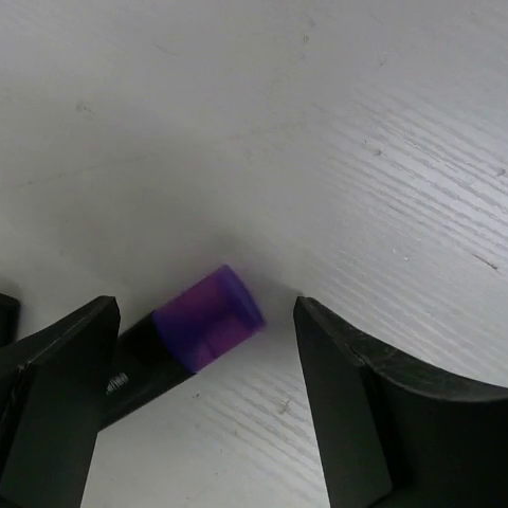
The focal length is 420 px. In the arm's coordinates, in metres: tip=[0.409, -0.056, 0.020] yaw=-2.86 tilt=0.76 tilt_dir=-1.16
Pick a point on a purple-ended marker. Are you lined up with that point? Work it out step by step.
Purple-ended marker: at (214, 316)
Where the gripper would land if it went straight down: (204, 305)
Offset right in the picture ≈ 0.005 m
Offset up in the picture ≈ 0.000 m
Picture right, in the arm's axes = (cos(yaw), sin(yaw)) = (cos(-2.86), sin(-2.86)) = (-0.961, -0.278)
Picture up, in the arm's axes = (-sin(yaw), cos(yaw)) = (0.278, -0.961)
Move = offset right * picture right + offset up * picture up = 0.005 * (-0.961, -0.278) + 0.000 * (0.278, -0.961) = (-0.005, -0.001) m
Goal = tip + move = (0.409, -0.056) + (-0.005, -0.001) = (0.404, -0.057) m
Distance to move = sqrt((-0.005)^2 + (-0.001)^2) = 0.005 m
Lined up (within 0.02 m)? 0.005 < 0.02, so yes
